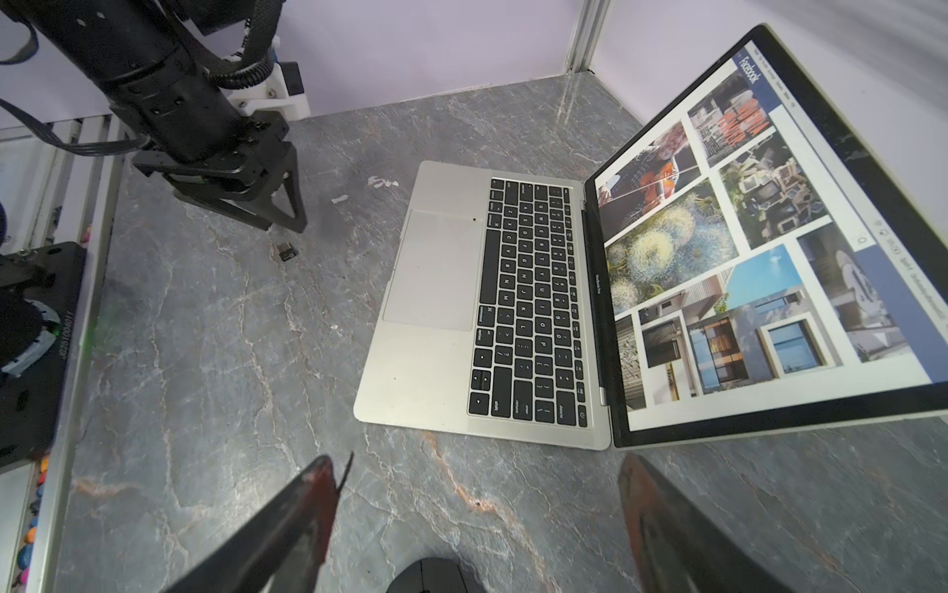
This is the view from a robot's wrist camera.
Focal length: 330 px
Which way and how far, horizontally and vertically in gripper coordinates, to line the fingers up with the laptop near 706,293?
170 millimetres right, 26 millimetres down
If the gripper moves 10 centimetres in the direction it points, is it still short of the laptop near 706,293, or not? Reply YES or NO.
YES
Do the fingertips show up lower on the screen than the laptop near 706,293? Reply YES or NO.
YES
